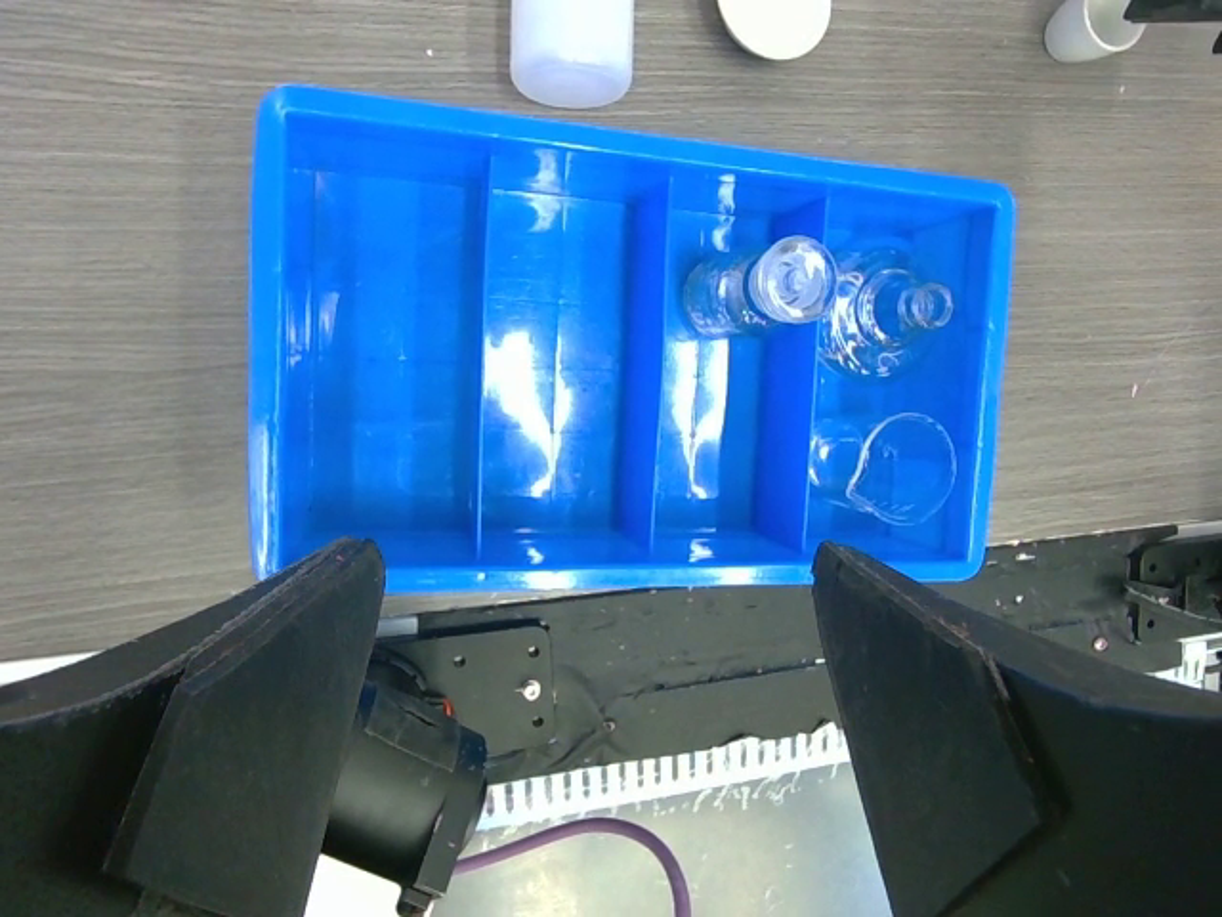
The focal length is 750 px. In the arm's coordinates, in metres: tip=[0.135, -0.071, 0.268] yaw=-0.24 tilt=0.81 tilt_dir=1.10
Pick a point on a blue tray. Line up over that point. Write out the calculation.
Blue tray: at (447, 306)
Where the gripper would land: (485, 454)
Gap right in the picture ≈ -0.019 m
Gap up in the picture ≈ 0.077 m
Picture right, in the arm's axes = (cos(yaw), sin(yaw)) = (cos(-0.24), sin(-0.24)) = (0.971, -0.238)
Picture up, in the arm's axes = (-sin(yaw), cos(yaw)) = (0.238, 0.971)
Move = gap right · picture right + gap up · picture up = -0.019 · (0.971, -0.238) + 0.077 · (0.238, 0.971) = (0.000, 0.079) m
Target = tip + move = (0.135, -0.071) + (0.000, 0.079) = (0.135, 0.008) m
Distance to move = √(0.000² + 0.079²) = 0.079 m
Lined up before the move (within 0.02 m)? 0.079 ≥ 0.02, so no
